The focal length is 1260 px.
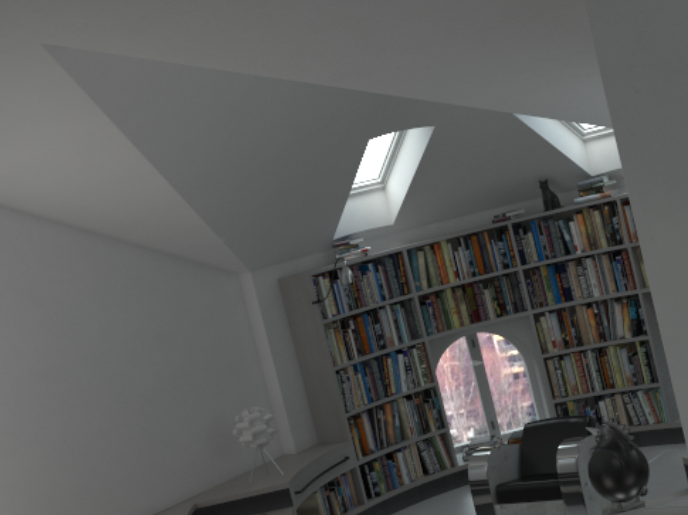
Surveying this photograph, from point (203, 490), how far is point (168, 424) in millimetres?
576

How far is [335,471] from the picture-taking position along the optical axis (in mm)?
9665

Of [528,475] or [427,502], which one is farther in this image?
[427,502]

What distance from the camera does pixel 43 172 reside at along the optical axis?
7.71 metres

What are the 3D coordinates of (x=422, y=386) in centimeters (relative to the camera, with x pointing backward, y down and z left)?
(-1032, 106, -64)

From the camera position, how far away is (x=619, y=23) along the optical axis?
512cm

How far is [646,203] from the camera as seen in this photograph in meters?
5.19

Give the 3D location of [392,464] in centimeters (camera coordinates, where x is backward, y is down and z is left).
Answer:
(-1014, 168, -39)

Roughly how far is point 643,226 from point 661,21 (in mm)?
836

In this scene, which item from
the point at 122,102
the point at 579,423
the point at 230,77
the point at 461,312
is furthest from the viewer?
the point at 461,312

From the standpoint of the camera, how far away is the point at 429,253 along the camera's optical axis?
10421 millimetres

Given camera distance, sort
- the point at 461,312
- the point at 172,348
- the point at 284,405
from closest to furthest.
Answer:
the point at 172,348
the point at 284,405
the point at 461,312

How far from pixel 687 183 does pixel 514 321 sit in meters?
5.78

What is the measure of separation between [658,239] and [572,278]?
17.1 feet

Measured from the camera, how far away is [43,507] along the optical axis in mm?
8238

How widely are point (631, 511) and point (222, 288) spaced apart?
445 cm

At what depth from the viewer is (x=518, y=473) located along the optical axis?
8.67 meters

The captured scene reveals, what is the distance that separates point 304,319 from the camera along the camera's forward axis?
994 centimetres

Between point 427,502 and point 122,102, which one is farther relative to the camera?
point 427,502

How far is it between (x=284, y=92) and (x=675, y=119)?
11.0 ft

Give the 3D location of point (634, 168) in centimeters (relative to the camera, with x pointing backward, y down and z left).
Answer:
(-519, -37, -121)

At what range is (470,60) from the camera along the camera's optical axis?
597 centimetres

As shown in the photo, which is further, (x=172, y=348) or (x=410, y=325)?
(x=410, y=325)
